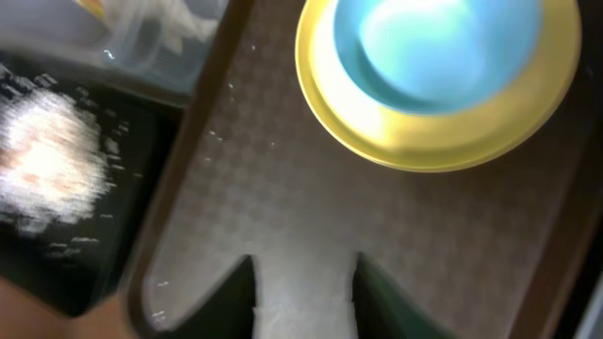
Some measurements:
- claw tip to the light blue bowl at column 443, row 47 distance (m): 0.212
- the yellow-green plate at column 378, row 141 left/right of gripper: right
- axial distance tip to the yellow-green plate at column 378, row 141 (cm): 14.5
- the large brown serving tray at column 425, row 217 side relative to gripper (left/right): right
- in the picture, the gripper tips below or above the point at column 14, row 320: above
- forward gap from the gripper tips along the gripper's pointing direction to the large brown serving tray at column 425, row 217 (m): 0.119
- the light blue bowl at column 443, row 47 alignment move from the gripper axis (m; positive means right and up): 0.107, 0.059
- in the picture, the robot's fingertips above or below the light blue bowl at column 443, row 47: below
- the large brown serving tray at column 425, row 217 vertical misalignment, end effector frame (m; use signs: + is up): -0.055
